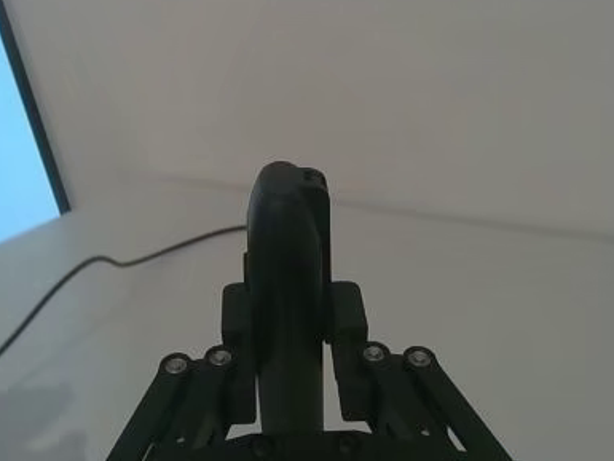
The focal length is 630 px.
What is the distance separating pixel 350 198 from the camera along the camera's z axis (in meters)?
0.683

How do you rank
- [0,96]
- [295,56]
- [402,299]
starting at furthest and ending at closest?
[0,96] > [295,56] > [402,299]

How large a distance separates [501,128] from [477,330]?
0.190m

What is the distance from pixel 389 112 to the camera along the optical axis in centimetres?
60.1

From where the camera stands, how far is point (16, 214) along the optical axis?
4.190 feet

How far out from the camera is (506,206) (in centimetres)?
57.9

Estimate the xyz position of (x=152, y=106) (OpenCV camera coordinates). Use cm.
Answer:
(-20.5, -16.5, 80.8)

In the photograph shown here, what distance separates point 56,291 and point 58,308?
0.032 meters

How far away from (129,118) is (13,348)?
426mm

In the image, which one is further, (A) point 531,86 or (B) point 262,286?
(A) point 531,86

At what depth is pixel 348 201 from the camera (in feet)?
2.248

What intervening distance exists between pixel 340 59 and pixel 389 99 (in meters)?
0.062

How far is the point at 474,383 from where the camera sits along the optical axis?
15.97 inches

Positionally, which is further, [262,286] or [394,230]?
[394,230]

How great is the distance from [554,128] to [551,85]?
1.45 inches

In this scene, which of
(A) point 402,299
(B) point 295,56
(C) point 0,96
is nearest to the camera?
(A) point 402,299

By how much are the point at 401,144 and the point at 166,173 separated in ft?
1.229

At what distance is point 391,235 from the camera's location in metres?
0.601

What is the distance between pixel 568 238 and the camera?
0.530 meters

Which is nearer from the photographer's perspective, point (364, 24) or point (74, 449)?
point (74, 449)

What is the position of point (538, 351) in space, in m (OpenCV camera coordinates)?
(0.146, 0.076, 0.414)

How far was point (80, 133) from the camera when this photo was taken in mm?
955

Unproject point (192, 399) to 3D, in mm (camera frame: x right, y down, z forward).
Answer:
(-26, 37, 141)
